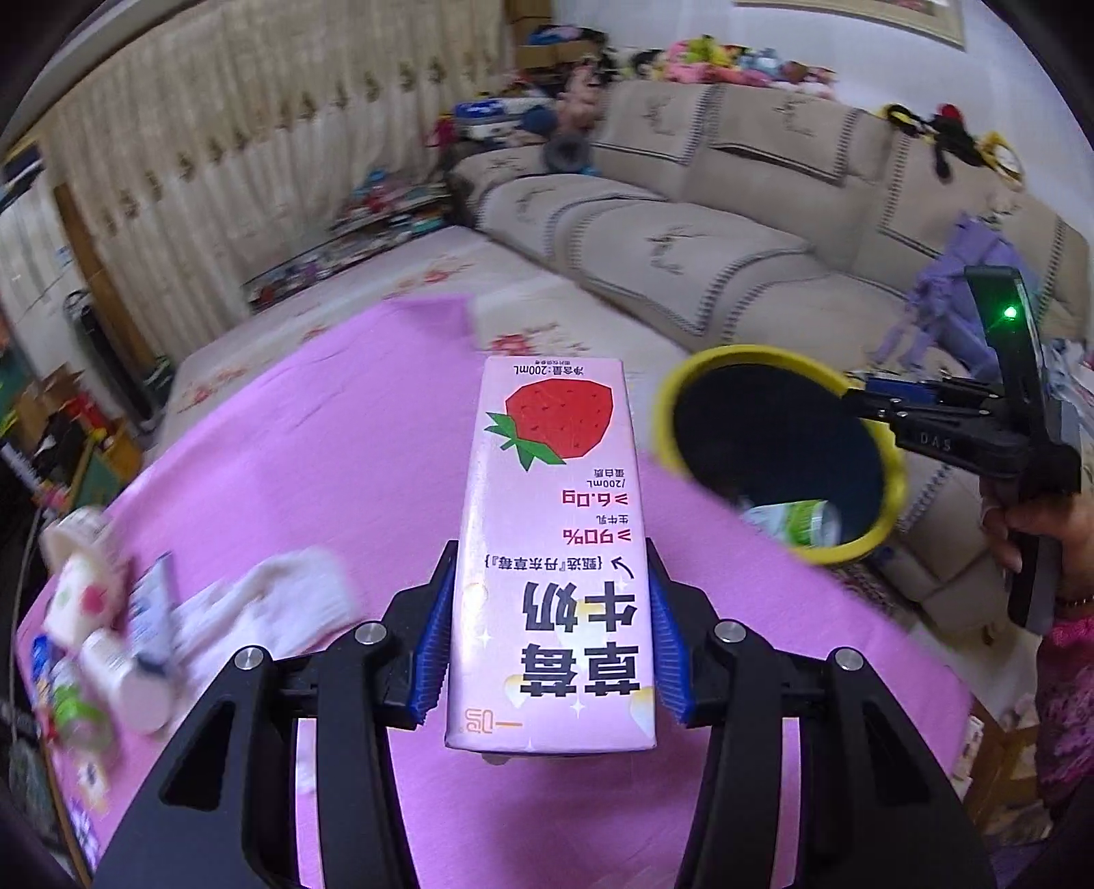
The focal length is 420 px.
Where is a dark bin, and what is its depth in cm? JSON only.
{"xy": [774, 438], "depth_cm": 40.2}
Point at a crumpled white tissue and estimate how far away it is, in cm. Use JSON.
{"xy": [274, 602], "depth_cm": 19.7}
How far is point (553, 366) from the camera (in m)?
0.135
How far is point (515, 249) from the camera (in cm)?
171.1
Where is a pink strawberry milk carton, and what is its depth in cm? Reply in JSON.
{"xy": [548, 479], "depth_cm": 10.9}
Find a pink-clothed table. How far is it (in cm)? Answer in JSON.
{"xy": [329, 445], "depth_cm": 27.1}
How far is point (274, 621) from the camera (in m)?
0.189
